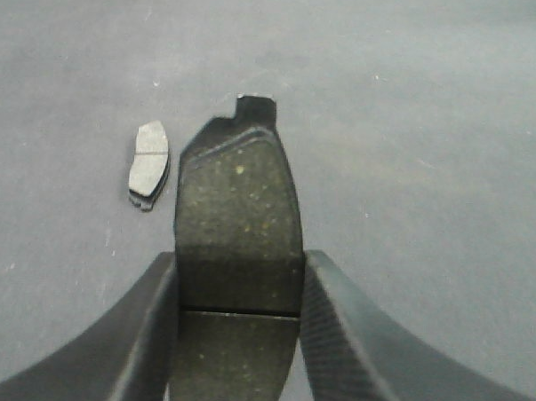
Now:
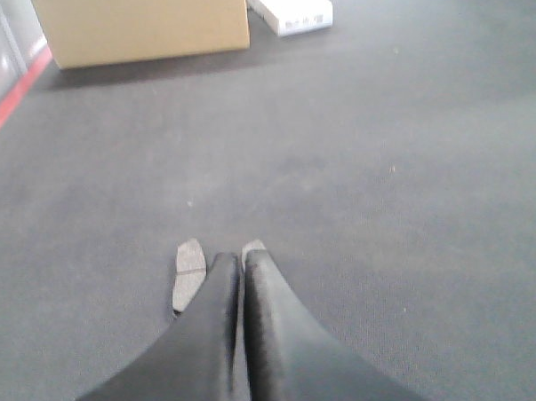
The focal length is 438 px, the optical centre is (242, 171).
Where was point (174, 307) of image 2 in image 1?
[130, 186]
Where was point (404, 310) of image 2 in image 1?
[365, 215]
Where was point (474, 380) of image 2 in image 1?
[423, 286]
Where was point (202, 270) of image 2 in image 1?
[163, 153]
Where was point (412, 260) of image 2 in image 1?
[380, 169]
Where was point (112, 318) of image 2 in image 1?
[61, 190]
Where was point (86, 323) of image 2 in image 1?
[31, 192]
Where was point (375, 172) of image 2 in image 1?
[357, 78]
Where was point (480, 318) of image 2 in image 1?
[438, 230]
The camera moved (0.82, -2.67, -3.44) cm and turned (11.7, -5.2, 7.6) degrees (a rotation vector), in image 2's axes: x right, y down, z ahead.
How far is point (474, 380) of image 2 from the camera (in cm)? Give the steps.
Match in image 1: (423, 286)
Lens distortion: small
With the camera's turn undone = (423, 286) rotated by (-11.7, 5.2, -7.6) degrees = (510, 364)
Shift in x = 510 - 474 = 36 px
Pixels from centre = 510 - 242 = 268 px
Depth = (focal length * move right - pixels from centre * move ahead) / shift = (438 * 0.82 - 268 * (-3.44)) / 36 = (359.16 - (-921.92)) / 36 = 1281.08 / 36 = 35.6 cm
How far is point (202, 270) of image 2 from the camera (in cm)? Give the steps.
Match in image 1: (163, 153)
Lens distortion: small
With the camera's turn undone = (163, 153) rotated by (-11.7, 5.2, -7.6) degrees = (207, 251)
Shift in y = 251 - 270 = -19 px
Pixels from centre = 251 - 171 = 80 px
Depth = (focal length * move down - pixels from centre * move ahead) / shift = (438 * (-2.67) - 80 * (-3.44)) / (-19) = (-1169.46 - (-275.2)) / (-19) = -894.26 / (-19) = 47.1 cm
